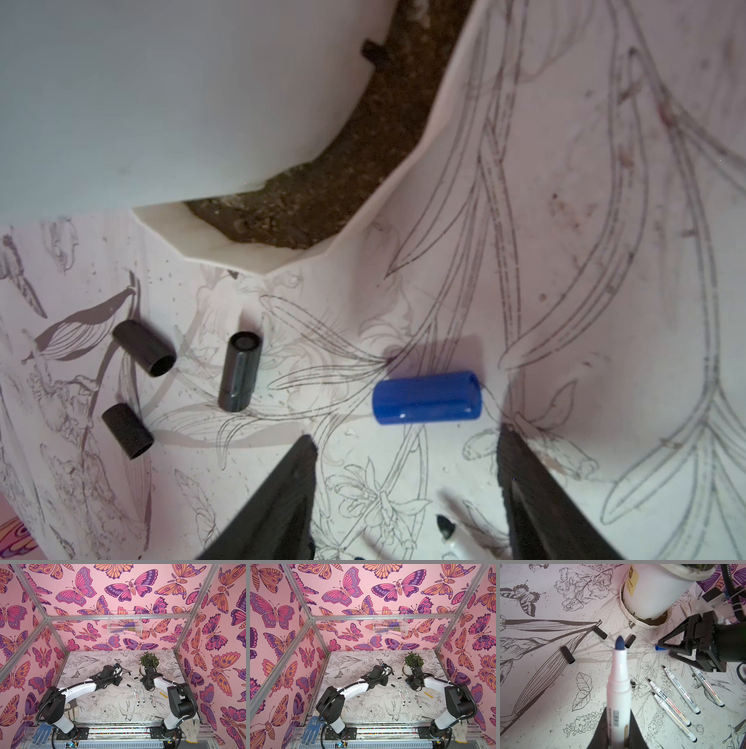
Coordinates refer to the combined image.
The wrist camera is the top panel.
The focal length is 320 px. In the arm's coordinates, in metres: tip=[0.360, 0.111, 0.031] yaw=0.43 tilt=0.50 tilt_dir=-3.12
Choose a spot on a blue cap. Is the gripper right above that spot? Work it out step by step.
Blue cap: pixel (425, 396)
Going straight down, the gripper lands at: (417, 429)
Offset right in the picture ≈ 0.001 m
Offset up in the picture ≈ 0.010 m
Picture right, in the arm's axes = (cos(yaw), sin(yaw)) = (cos(0.43), sin(0.43)) = (0.909, 0.417)
Picture up, in the arm's axes = (-sin(yaw), cos(yaw)) = (-0.417, 0.909)
Move = offset right × picture right + offset up × picture up = 0.001 × (0.909, 0.417) + 0.010 × (-0.417, 0.909) = (-0.003, 0.010) m
New position = tip + move = (0.360, 0.111) + (-0.003, 0.010) = (0.357, 0.121) m
Length of the move = √((-0.003)² + 0.010²) = 0.010 m
Lined up (within 0.02 m)? 0.010 < 0.02, so yes
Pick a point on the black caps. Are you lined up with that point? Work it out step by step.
Black caps: pixel (146, 348)
Going straight down, the gripper lands at: (417, 429)
Offset right in the picture ≈ -0.155 m
Offset up in the picture ≈ -0.007 m (measured in the arm's xy plane; from this camera angle, the point appears above the landing spot)
Picture right, in the arm's axes = (cos(yaw), sin(yaw)) = (cos(0.43), sin(0.43)) = (0.909, 0.417)
Picture up, in the arm's axes = (-sin(yaw), cos(yaw)) = (-0.417, 0.909)
Move = offset right × picture right + offset up × picture up = -0.155 × (0.909, 0.417) + (-0.007) × (-0.417, 0.909) = (-0.138, -0.071) m
New position = tip + move = (0.360, 0.111) + (-0.138, -0.071) = (0.222, 0.040) m
Length of the move = √((-0.138)² + (-0.071)²) = 0.155 m
Lined up (within 0.02 m)? 0.155 ≥ 0.02, so no
